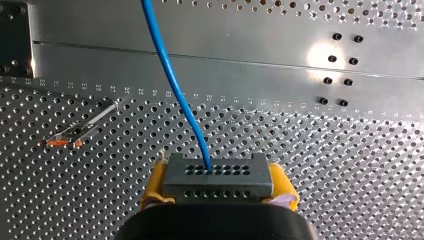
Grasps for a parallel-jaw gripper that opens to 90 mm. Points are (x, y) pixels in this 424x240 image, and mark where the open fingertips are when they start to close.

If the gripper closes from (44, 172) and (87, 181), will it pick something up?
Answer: No

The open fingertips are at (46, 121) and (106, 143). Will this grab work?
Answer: Yes

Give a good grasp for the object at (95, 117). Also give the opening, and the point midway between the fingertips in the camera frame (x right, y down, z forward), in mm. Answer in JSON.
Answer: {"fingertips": [[48, 123], [104, 143]], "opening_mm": 59, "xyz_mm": [-143, 5, 316]}

